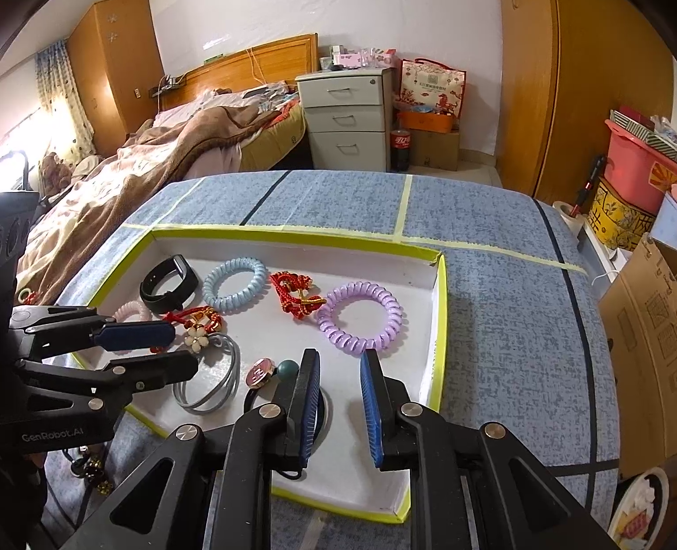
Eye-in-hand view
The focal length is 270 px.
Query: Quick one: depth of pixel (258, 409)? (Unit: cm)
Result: 7.4 cm
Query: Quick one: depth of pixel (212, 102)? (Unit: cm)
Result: 132.9 cm
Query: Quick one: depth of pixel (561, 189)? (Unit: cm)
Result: 68.1 cm
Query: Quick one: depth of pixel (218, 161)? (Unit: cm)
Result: 75.8 cm
